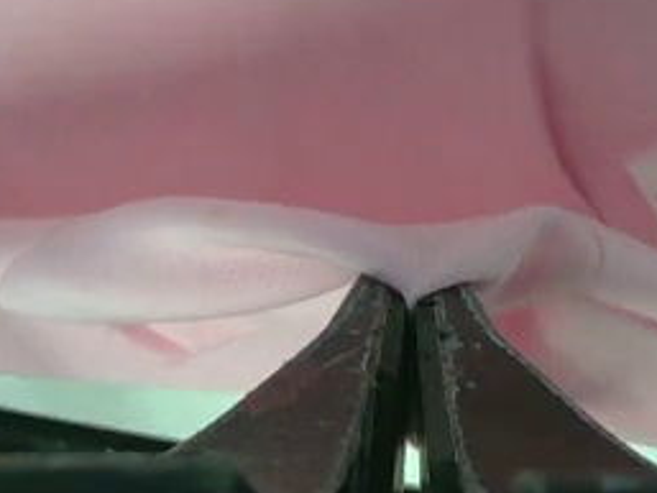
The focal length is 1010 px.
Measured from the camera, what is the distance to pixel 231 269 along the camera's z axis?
188 millimetres

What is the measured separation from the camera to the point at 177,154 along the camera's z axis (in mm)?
322

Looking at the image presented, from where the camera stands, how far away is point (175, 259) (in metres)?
0.195

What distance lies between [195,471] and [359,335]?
7.1 centimetres

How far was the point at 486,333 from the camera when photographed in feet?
0.352

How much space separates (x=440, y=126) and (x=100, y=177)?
0.153 meters

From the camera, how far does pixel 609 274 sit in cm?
17.1

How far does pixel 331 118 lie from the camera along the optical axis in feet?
0.884

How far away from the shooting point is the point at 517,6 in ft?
0.706

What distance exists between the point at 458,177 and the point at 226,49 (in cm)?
7.8

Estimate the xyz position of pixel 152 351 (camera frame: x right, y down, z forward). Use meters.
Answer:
(-0.069, 0.040, 0.415)

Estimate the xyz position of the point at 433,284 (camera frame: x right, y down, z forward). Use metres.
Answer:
(0.013, 0.005, 0.125)

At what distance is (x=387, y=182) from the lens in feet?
0.879

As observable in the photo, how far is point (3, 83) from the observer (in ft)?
1.190

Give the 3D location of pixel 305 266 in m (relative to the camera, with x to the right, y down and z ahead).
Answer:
(-0.004, 0.003, 0.176)

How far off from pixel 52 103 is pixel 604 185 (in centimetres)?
20.4

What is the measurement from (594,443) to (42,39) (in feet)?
0.956
